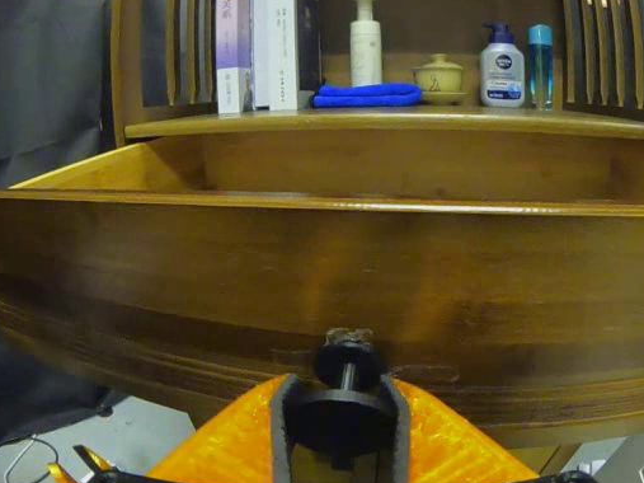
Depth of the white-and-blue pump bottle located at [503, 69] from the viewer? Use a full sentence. The estimated depth of the white-and-blue pump bottle located at [503, 69] from the camera is 478 millimetres.
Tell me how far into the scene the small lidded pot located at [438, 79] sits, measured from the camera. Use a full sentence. Relative to the camera, the small lidded pot located at [438, 79] sits at a depth of 505 millimetres.
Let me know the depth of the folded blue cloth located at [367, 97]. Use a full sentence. The folded blue cloth located at [367, 97] lies at roughly 474 millimetres from the camera.
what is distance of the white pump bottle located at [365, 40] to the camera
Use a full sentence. Judging by eye, the white pump bottle located at [365, 40] is 497 millimetres from the camera.
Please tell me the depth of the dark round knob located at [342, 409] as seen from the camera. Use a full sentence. Seen from the camera, the dark round knob located at [342, 409] lies at a depth of 116 millimetres.
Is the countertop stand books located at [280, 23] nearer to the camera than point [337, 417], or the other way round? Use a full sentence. In the depth comparison of point [337, 417] and the countertop stand books located at [280, 23], the closer one is point [337, 417].
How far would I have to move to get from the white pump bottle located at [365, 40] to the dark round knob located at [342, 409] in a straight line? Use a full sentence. Measured point to point, the white pump bottle located at [365, 40] and the dark round knob located at [342, 409] are 532 millimetres apart.
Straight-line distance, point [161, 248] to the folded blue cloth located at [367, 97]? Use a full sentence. Point [161, 248] and the folded blue cloth located at [367, 97] sit about 396 millimetres from each other.
